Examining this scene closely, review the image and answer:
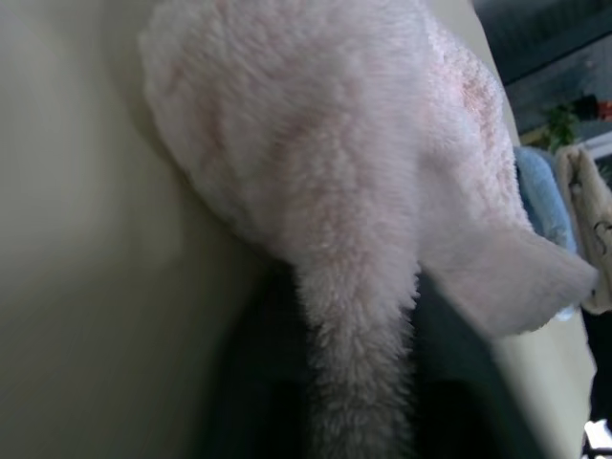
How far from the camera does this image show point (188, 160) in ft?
0.242

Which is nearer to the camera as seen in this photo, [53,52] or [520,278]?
[53,52]

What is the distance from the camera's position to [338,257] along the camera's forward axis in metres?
0.063

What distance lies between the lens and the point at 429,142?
0.090 m

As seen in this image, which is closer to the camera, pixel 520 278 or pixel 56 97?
pixel 56 97

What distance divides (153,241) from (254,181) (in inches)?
0.88

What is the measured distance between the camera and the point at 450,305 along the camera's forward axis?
6.1cm

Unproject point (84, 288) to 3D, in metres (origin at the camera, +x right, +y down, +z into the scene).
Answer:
(-0.037, 0.010, 0.062)

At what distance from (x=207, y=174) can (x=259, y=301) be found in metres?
0.027

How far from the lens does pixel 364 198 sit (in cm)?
6.3

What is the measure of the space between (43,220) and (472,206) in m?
0.100

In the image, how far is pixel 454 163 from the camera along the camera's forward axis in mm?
100

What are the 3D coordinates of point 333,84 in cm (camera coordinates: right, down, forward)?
(0.5, -2.5, 6.4)

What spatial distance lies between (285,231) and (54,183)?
0.039m

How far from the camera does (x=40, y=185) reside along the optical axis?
60mm

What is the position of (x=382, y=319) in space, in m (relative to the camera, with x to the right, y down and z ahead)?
(0.012, 0.014, 0.061)

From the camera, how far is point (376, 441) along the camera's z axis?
0.061 metres

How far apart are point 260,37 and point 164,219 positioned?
0.122 ft

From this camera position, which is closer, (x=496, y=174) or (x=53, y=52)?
(x=53, y=52)

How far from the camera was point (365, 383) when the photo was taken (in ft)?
0.198
